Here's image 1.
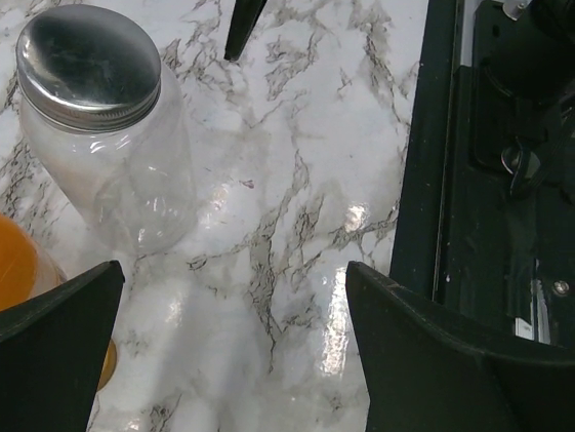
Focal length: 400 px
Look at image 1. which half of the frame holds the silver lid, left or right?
left
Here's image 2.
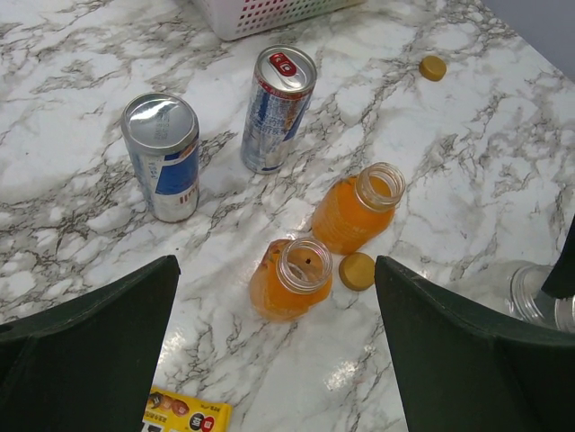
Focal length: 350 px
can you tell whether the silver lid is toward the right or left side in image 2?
left
